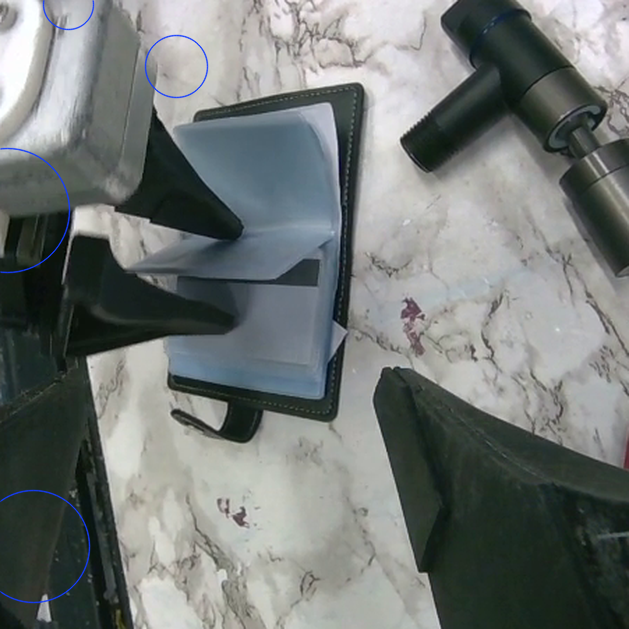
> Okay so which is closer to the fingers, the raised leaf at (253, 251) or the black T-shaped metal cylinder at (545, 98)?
raised leaf
